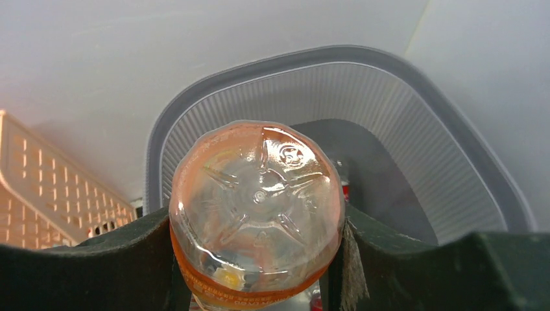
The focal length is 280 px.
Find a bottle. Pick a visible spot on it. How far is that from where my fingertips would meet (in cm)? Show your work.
Where the fingertips would meet: at (259, 190), depth ≈ 14.9 cm
Bottle: at (257, 200), depth ≈ 9.0 cm
Forward = object depth - fingertip depth = 9.0 - 14.9 = -5.9 cm
Right of the fingertips ≈ 0.2 cm
Down from the fingertips ≈ -0.4 cm
Straight-line distance = √(forward² + right² + down²) = √((-5.9)² + 0.2² + (-0.4)²) = 5.9 cm
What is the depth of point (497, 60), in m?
0.274
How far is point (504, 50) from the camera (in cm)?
26.4
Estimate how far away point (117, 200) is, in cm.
45.0
